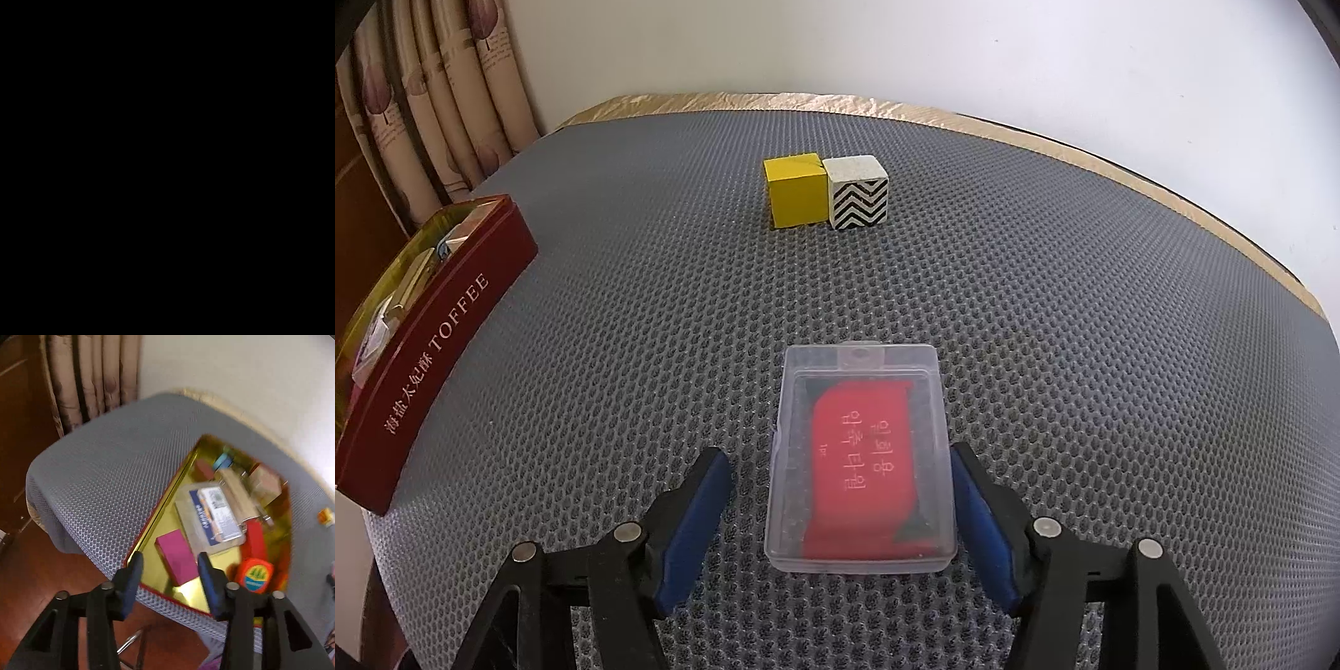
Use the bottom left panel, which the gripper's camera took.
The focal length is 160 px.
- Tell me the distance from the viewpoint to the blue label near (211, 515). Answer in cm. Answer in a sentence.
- Relative to the camera, the blue label near (211, 515) sits at a depth of 17.8 cm.
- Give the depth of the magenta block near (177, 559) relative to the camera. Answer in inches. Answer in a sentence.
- From the lens, the magenta block near (177, 559) is about 6.4 in away.
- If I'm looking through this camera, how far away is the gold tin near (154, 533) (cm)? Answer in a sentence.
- Looking through the camera, the gold tin near (154, 533) is about 19.0 cm away.
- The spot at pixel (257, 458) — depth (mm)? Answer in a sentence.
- The camera sees the spot at pixel (257, 458) at a depth of 336 mm.
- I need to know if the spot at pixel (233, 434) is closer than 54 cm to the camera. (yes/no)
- Yes.
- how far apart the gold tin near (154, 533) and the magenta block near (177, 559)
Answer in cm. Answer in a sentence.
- Taking depth into account, the gold tin near (154, 533) and the magenta block near (177, 559) are 4.5 cm apart.
